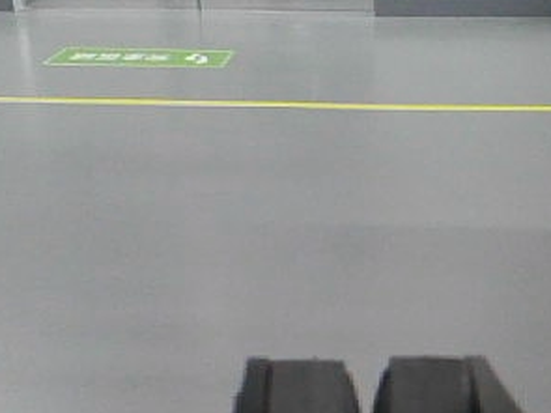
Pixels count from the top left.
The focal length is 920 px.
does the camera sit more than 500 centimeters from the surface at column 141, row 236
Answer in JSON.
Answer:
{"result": false}
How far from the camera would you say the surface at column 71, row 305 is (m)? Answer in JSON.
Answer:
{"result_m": 1.981}
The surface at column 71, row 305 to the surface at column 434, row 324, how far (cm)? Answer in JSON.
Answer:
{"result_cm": 74.6}
